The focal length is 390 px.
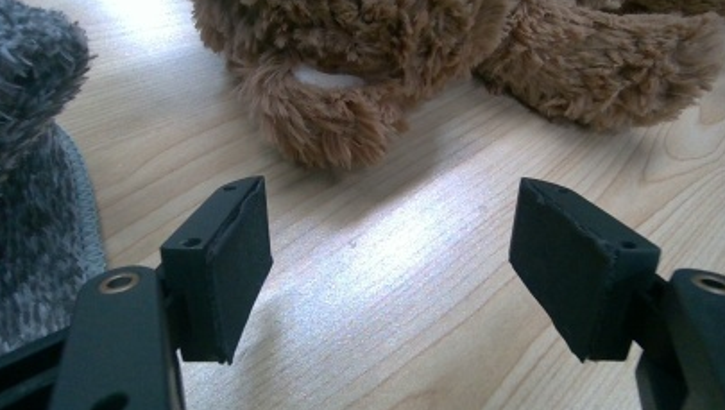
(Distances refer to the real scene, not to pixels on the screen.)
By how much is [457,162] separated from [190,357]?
129mm

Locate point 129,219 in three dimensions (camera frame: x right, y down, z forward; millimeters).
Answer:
(-81, 5, 135)

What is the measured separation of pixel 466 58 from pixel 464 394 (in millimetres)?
112

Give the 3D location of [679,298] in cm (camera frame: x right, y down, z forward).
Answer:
(5.1, 1.5, 6.1)

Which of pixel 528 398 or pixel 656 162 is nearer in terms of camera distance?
pixel 528 398

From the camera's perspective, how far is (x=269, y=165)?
15.5 centimetres

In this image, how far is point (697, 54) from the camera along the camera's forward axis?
155 mm

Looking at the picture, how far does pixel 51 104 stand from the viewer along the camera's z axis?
0.099m

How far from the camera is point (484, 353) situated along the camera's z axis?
12.3 cm

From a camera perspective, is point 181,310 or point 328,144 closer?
point 181,310

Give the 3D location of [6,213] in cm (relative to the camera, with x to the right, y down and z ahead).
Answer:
(-10.6, 0.3, 11.6)

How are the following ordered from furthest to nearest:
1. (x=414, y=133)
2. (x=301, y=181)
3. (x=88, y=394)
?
(x=414, y=133) → (x=301, y=181) → (x=88, y=394)

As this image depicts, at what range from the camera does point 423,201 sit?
0.154m

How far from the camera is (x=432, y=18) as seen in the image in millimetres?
122

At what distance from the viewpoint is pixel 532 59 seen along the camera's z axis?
0.173m

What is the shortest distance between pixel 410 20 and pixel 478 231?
79 mm

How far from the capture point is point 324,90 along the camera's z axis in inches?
4.99

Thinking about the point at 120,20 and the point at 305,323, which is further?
the point at 120,20

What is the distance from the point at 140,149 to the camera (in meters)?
0.152

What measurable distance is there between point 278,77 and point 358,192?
51 millimetres

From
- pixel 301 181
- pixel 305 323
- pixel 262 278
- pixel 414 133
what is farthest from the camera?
pixel 414 133

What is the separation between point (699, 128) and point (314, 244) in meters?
0.213

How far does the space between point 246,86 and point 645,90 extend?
16.2 centimetres
